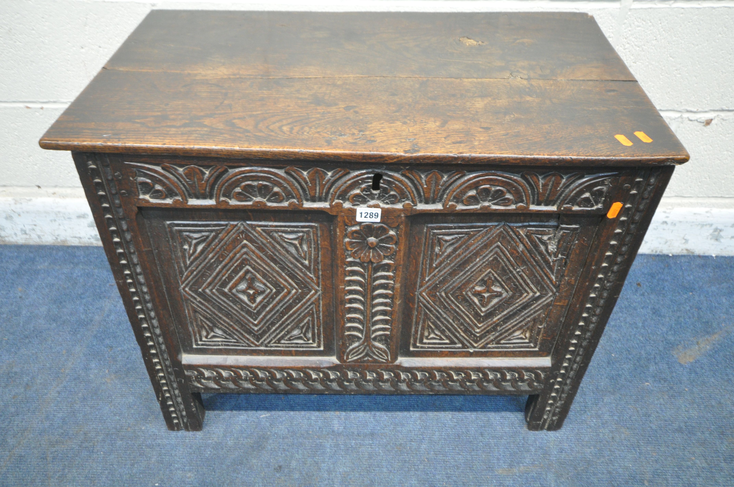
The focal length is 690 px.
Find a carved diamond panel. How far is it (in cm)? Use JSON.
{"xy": [487, 284], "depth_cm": 97.8}
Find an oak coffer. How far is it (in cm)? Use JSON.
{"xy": [366, 200], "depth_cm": 88.4}
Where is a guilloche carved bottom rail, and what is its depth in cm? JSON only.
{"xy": [365, 381], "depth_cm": 109.8}
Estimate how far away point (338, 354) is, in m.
1.062
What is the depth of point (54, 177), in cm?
142.2
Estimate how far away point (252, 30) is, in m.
1.072
